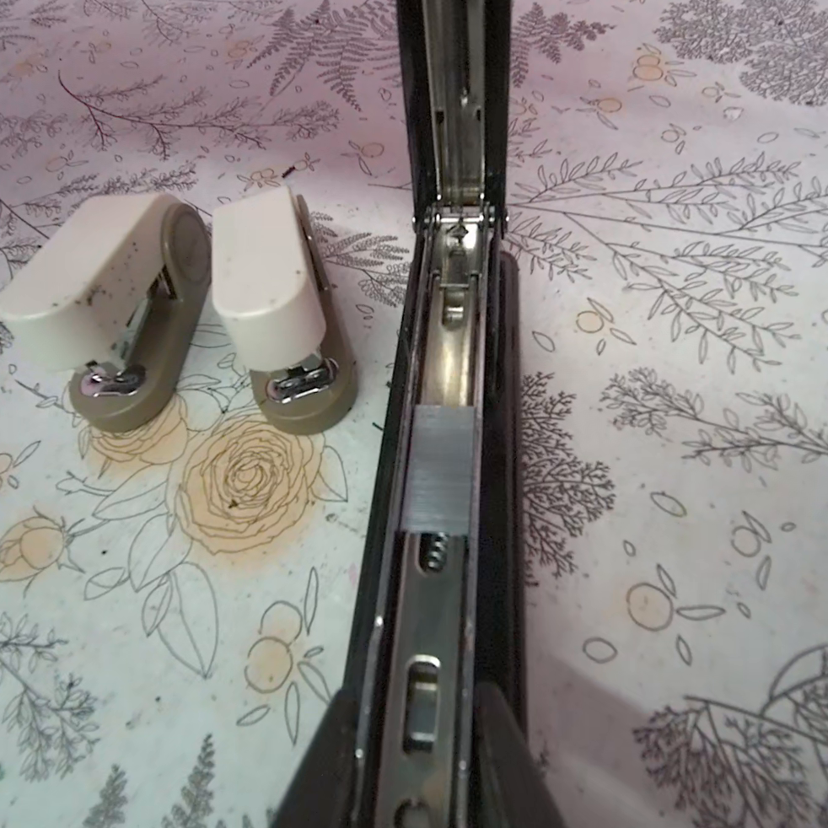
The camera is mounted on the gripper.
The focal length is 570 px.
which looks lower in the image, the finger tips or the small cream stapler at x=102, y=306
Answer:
In the image, the finger tips appear lower than the small cream stapler at x=102, y=306.
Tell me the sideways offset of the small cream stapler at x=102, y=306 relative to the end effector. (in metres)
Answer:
Estimate: 0.075 m left.
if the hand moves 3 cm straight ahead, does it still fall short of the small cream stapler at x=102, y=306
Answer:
Yes
